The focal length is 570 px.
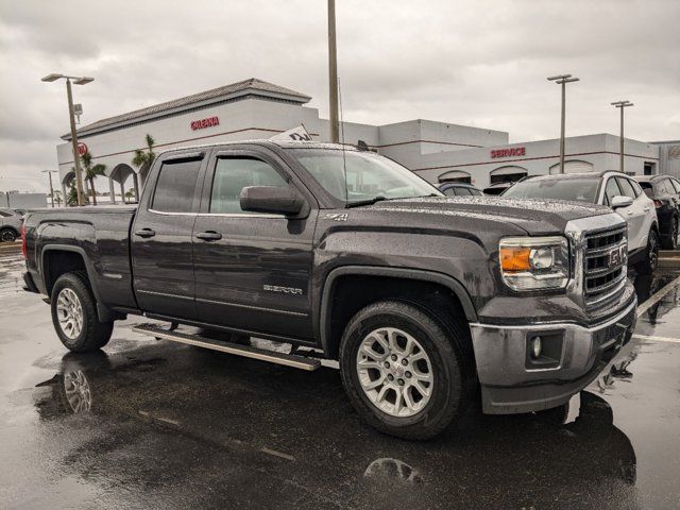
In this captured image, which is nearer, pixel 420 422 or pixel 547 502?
pixel 547 502

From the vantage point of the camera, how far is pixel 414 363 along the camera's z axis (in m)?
3.47

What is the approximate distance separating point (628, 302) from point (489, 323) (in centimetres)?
130

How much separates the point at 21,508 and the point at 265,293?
1901mm

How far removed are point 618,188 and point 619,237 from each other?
5.13m

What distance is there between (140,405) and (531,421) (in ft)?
9.40

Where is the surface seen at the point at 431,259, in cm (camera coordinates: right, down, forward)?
(54, 3, 330)

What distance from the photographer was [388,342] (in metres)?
3.56

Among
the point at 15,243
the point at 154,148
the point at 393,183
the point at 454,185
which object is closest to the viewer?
the point at 393,183

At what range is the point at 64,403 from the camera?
445 centimetres

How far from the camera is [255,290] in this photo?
413cm

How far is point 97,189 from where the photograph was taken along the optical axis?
176 ft

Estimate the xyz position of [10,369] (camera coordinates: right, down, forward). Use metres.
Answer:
(-3.16, 1.09, 5.41)

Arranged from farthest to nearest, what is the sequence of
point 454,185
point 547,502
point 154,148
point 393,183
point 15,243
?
point 154,148 > point 15,243 > point 454,185 > point 393,183 > point 547,502

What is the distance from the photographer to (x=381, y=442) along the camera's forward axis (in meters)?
3.55

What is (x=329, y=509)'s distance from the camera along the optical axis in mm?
2803

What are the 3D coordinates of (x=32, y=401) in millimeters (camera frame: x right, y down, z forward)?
(-2459, 1168, 4523)

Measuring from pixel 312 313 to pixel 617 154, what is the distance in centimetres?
4387

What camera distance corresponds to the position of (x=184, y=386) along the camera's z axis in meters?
4.77

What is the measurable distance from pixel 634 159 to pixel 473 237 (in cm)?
4885

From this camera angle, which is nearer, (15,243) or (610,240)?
(610,240)

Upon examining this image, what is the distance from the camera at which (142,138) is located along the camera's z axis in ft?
137

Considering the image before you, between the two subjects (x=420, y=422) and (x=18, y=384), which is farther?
(x=18, y=384)
